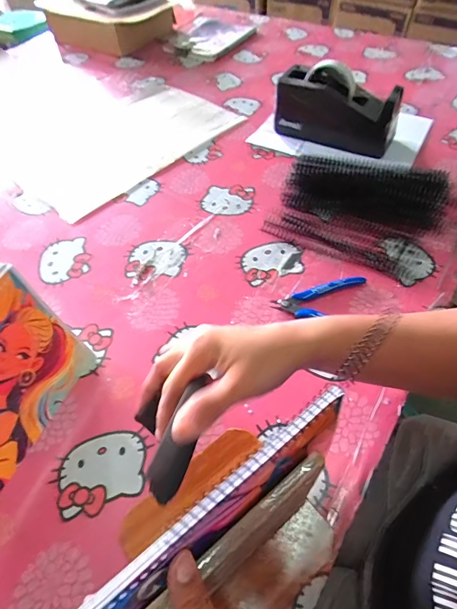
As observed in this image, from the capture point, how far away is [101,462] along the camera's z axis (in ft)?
1.225

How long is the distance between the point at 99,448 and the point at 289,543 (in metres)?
0.199

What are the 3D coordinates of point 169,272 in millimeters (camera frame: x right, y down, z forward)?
(-80, -44, 517)

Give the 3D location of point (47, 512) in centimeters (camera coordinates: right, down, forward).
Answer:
(-16.5, 19.1, 34.9)

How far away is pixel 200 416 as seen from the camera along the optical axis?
0.240 meters

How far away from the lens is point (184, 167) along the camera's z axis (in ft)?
2.154

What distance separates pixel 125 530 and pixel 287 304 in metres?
0.289

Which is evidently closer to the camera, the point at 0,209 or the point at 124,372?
the point at 124,372

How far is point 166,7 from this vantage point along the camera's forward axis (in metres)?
1.012

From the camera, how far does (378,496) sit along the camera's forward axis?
1.412ft

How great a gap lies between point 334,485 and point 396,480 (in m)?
0.130

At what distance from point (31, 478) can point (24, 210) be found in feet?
1.385

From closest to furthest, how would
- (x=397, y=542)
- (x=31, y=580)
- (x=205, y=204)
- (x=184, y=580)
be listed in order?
(x=184, y=580), (x=31, y=580), (x=397, y=542), (x=205, y=204)

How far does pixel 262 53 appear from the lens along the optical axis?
0.928 m

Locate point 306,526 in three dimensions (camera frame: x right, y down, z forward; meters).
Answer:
(0.068, 0.192, 0.330)

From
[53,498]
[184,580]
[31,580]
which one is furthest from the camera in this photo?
[53,498]

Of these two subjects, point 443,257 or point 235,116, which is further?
point 235,116

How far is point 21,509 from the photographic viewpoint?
352mm

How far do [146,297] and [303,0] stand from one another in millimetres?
1820

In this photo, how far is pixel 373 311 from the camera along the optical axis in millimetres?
468

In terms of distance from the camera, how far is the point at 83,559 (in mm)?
326

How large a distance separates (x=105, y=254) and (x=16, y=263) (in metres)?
0.126

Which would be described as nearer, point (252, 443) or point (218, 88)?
point (252, 443)
